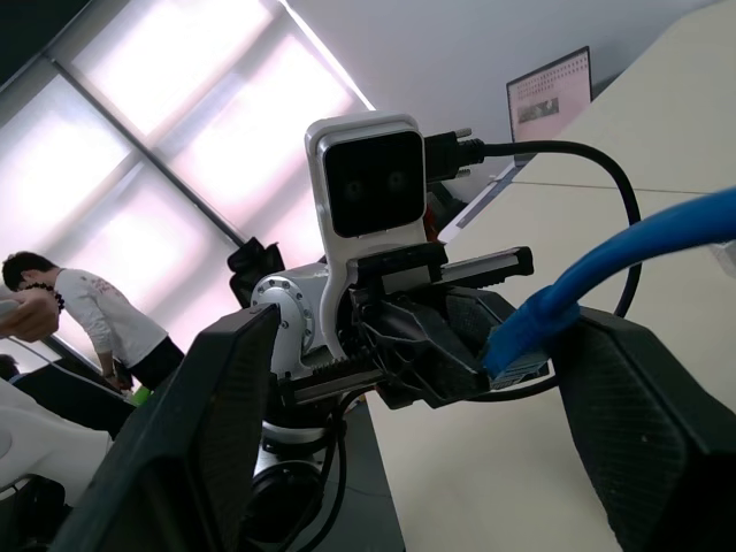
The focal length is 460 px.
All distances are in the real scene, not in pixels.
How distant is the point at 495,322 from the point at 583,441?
3.5 cm

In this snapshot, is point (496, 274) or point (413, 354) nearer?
point (413, 354)

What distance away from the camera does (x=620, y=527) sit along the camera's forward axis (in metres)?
0.073

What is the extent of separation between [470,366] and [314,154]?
0.109 m

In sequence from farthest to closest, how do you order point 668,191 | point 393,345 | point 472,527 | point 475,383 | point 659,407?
point 668,191 → point 472,527 → point 393,345 → point 475,383 → point 659,407

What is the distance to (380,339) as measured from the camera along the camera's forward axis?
6.06 inches

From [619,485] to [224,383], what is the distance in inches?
2.50

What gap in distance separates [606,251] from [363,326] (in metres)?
0.112

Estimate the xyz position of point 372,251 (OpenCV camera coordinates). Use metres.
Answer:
(0.004, -0.010, 0.188)

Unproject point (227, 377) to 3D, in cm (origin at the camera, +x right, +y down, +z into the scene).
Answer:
(-2.0, 1.5, 6.9)

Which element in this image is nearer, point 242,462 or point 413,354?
point 242,462

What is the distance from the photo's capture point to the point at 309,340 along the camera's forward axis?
26.8cm

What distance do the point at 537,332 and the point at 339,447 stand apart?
260 mm

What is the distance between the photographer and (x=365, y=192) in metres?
0.175

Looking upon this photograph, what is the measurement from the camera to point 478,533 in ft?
1.006

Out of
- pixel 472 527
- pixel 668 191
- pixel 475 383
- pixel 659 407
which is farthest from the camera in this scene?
pixel 668 191

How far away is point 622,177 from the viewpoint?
222mm

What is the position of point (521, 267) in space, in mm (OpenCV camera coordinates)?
(66, -4, 189)

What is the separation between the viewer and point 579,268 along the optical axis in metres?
0.068

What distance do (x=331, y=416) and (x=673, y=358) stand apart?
25.0cm

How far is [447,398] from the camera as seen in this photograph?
0.350 feet

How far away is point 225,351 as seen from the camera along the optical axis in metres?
0.073

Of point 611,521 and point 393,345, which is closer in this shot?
point 611,521
